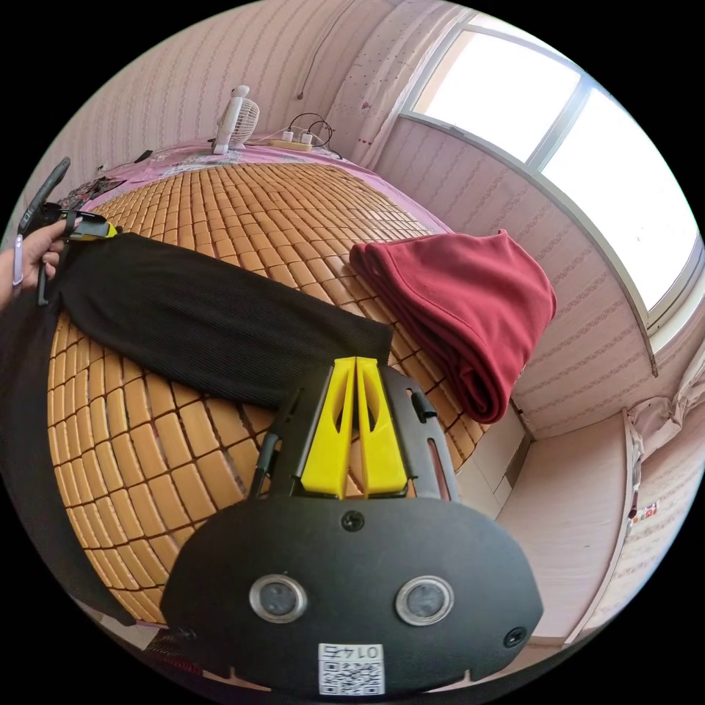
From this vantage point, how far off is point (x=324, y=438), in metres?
Somewhere near 0.072 metres.
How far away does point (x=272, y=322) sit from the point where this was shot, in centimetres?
I'd estimate 17.4 centimetres.
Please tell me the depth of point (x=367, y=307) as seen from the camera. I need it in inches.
Looks like 8.7 inches.
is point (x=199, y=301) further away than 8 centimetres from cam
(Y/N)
Y
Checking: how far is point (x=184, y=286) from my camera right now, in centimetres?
Around 15.6 centimetres.
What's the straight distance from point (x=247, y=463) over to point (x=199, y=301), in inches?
It's about 5.8 inches.
